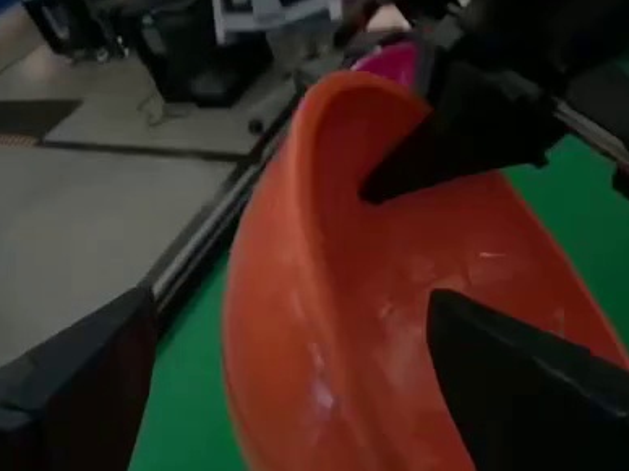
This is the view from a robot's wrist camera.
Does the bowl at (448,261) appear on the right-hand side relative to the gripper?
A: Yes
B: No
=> A
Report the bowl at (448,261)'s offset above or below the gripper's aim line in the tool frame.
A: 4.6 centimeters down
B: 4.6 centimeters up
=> A
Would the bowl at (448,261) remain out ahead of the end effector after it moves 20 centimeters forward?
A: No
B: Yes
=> A
